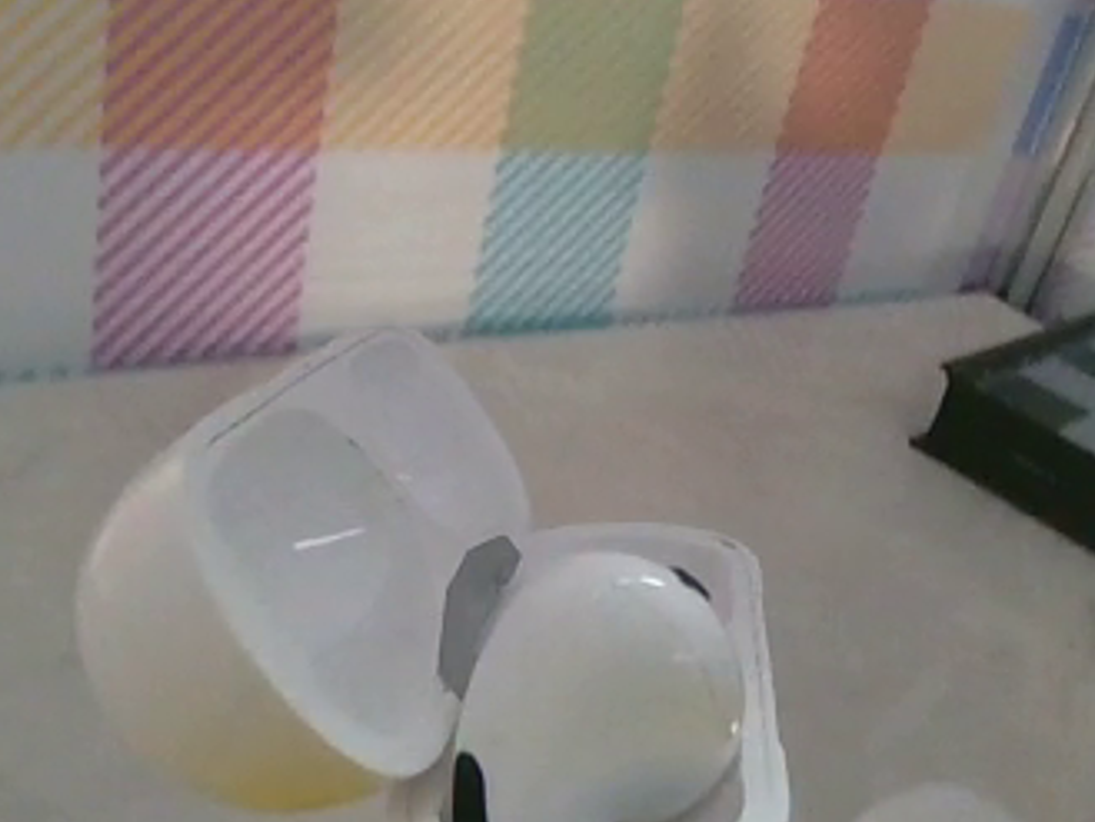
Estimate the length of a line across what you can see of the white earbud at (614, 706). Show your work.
Real size ≈ 1.5 cm
Edges: (465, 700), (745, 712)
Size in pixels = √((745 − 465)² + (712 − 700)²) = 280 px
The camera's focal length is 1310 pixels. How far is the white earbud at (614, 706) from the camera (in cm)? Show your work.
Distance from the camera = focal length × real size ÷ size in pixels = 1310 × 1.5 ÷ 280 = 7.0 cm
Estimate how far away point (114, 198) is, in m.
0.484
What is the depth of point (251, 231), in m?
0.525
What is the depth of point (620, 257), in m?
0.657
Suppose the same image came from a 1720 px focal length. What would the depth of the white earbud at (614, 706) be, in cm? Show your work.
Distance from the camera = focal length × real size ÷ size in pixels = 1720 × 1.5 ÷ 280 = 9.2 cm
